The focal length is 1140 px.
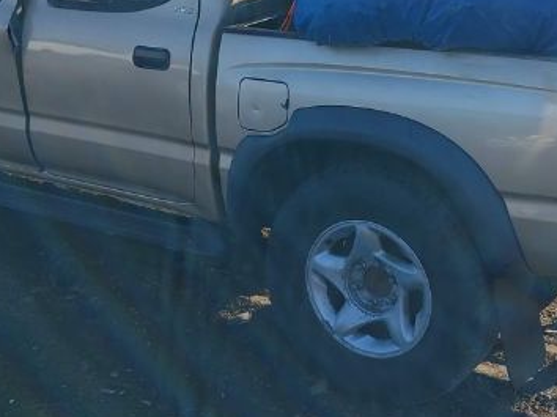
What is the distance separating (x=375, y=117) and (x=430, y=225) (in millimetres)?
421

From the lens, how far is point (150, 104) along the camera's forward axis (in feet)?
15.1

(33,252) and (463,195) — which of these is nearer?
(463,195)

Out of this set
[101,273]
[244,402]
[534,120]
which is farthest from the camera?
[101,273]

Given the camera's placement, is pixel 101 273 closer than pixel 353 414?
No

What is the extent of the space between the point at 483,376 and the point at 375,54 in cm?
139

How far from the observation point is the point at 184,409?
4251 mm

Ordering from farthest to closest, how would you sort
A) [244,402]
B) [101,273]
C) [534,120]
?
[101,273] > [244,402] > [534,120]

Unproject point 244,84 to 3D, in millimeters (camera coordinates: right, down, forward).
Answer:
(-128, -471, 4286)

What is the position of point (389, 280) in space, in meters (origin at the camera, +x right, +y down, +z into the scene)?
(0.40, 0.26, 4.17)

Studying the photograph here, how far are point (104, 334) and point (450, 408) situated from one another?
151 centimetres

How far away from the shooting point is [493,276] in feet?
12.9

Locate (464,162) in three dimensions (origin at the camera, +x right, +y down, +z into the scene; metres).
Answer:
(0.62, -0.15, 3.79)

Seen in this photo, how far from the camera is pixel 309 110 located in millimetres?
4089

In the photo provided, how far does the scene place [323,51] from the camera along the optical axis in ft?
13.4

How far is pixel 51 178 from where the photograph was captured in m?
5.23

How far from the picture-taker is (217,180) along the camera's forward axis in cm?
452

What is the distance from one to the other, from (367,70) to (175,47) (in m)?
0.88

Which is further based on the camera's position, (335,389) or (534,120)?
(335,389)

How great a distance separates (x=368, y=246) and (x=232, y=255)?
71cm

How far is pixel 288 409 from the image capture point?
424cm

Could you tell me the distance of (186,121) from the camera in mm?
4529

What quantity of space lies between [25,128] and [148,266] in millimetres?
931
